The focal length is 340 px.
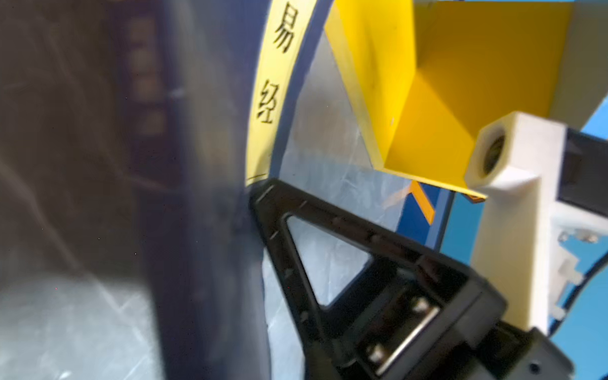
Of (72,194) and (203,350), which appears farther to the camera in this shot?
(203,350)

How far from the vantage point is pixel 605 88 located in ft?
0.59

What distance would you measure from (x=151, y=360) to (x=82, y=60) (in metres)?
0.11

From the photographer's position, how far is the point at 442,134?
0.35 metres

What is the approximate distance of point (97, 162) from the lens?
0.296 feet

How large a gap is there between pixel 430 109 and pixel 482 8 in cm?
12.3

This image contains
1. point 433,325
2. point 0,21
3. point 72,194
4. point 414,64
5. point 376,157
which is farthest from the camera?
point 414,64

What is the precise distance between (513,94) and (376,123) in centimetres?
13.9

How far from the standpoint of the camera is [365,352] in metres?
0.12

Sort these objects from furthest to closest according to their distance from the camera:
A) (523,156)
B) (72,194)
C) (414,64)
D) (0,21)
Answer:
1. (414,64)
2. (523,156)
3. (72,194)
4. (0,21)

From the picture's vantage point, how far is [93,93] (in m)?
0.08

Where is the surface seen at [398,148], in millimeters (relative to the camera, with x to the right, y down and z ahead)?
(95, -41, 362)

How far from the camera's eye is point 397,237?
125 mm

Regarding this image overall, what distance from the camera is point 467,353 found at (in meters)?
0.12

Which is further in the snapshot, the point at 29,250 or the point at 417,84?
the point at 417,84

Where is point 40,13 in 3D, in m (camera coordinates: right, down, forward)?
(-0.060, -0.037, 0.068)

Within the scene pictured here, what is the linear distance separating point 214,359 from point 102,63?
13.2cm

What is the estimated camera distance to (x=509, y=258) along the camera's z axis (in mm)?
149

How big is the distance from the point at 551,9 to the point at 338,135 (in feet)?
0.89

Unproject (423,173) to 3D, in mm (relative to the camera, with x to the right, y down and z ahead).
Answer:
(114, -16, 345)

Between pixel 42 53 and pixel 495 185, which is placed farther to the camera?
pixel 495 185

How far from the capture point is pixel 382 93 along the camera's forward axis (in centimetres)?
29.3

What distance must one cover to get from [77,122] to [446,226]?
68.2 cm
